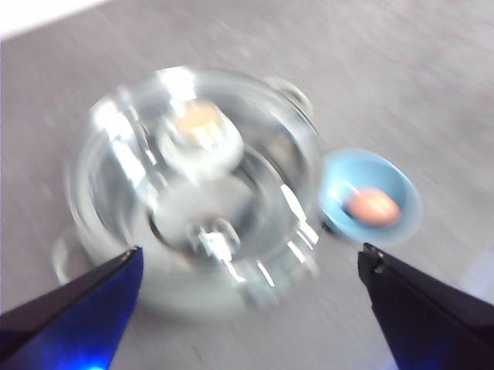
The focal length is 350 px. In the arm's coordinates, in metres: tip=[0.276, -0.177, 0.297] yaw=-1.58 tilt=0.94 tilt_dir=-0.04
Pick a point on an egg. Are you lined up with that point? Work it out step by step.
Egg: pixel (369, 204)
Spot straight below the gripper: (245, 360)
Error right in the picture ≈ 0.150 m
Error up in the picture ≈ 0.166 m
Picture right, in the arm's axes = (cos(yaw), sin(yaw)) = (cos(-1.58), sin(-1.58)) = (-0.009, -1.000)
Picture up, in the arm's axes = (-sin(yaw), cos(yaw)) = (1.000, -0.009)
Move = error right × picture right + error up × picture up = 0.150 × (-0.009, -1.000) + 0.166 × (1.000, -0.009) = (0.165, -0.151) m
Target = tip + move = (0.276, -0.177) + (0.165, -0.151) = (0.441, -0.328) m
Distance to move = √(0.165² + (-0.151)²) = 0.224 m
Lined up (within 0.02 m)? 0.224 ≥ 0.02, so no
